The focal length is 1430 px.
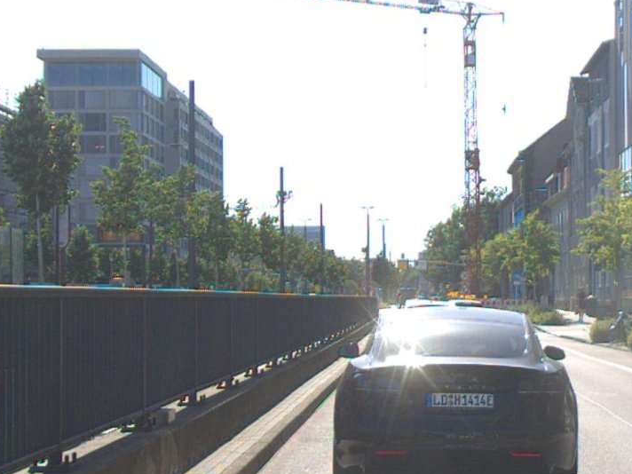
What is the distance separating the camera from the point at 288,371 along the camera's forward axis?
2018cm

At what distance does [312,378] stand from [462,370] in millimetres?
13549

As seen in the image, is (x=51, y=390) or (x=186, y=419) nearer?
(x=51, y=390)

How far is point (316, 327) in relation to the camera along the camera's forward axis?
92.0ft

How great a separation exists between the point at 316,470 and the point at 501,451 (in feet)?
9.77

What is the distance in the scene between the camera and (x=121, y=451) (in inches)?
369

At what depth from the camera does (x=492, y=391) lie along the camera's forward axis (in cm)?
1033

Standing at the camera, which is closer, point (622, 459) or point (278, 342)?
point (622, 459)

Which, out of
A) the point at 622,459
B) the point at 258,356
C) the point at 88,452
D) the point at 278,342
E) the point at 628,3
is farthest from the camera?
the point at 628,3

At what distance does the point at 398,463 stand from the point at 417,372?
651mm

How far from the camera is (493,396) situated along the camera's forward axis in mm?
10339

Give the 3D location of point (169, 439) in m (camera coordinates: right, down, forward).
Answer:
(-1.08, 1.43, 10.70)

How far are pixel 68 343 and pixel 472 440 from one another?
9.95ft

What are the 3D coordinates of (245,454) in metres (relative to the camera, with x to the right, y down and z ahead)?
(-0.61, 1.82, 12.61)

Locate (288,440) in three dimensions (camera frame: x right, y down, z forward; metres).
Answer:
(-0.28, 2.02, 15.00)

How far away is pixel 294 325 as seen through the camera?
23.0 metres

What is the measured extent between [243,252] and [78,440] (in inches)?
2627

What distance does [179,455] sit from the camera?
437 inches

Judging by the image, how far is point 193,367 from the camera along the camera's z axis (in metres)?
13.1

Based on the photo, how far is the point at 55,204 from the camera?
3593 cm

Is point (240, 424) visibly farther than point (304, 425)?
No

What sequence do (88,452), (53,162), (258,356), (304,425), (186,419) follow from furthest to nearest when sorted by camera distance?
(53,162)
(258,356)
(304,425)
(186,419)
(88,452)

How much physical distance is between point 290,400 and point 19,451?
452 inches
